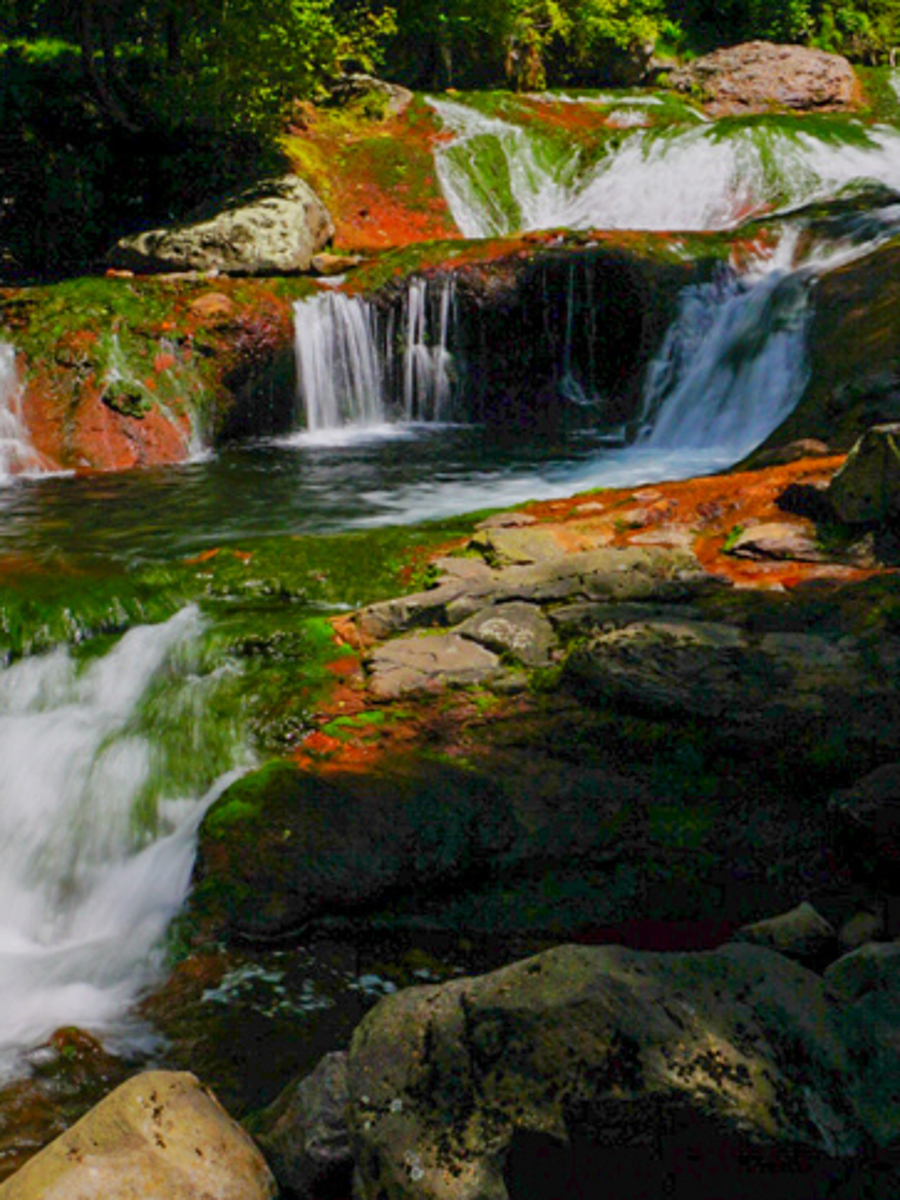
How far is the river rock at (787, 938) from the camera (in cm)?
381.8
